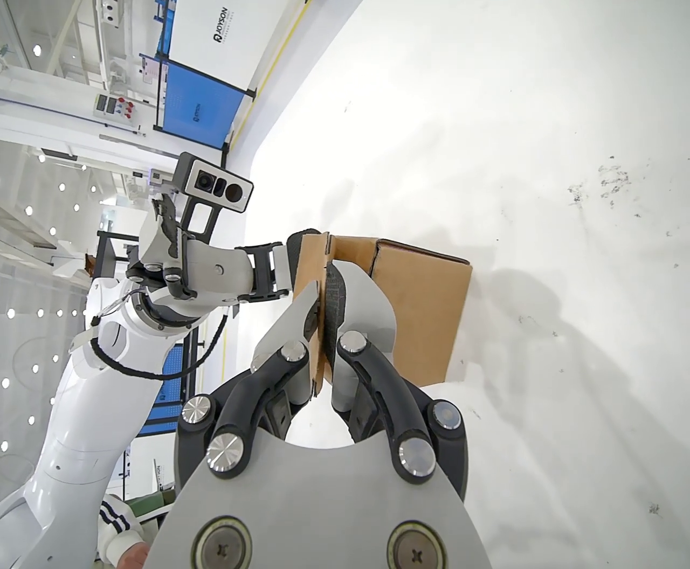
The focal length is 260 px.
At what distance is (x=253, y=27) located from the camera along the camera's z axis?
236.9cm

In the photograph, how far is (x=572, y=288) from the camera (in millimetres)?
117

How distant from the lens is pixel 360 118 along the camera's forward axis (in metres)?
0.273

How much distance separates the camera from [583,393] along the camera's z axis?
0.110m

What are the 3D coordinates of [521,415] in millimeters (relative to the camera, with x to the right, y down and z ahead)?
(100, 68, 131)

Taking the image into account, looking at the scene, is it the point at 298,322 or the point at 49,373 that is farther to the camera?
the point at 49,373

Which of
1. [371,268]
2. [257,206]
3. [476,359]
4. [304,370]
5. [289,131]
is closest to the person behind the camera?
[304,370]

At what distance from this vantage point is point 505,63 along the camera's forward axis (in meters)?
0.148

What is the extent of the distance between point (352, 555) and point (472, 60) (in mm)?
258

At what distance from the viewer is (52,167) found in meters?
3.593

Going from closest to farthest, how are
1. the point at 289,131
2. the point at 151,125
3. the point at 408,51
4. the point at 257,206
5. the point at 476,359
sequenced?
the point at 476,359, the point at 408,51, the point at 289,131, the point at 257,206, the point at 151,125

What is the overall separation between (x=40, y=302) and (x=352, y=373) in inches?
238.52

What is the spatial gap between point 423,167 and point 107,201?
5511 millimetres

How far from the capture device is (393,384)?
2.91 inches

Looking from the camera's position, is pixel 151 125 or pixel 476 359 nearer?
pixel 476 359

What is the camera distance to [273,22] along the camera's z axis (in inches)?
92.29

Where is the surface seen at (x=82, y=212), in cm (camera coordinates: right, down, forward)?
(-393.2, -115.5, 395.2)

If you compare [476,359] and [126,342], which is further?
[126,342]

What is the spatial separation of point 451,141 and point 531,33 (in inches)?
2.93

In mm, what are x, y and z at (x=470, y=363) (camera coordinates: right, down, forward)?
(85, 49, 157)

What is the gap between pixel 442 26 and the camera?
0.621 feet

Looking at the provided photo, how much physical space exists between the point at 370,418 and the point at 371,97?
0.300m
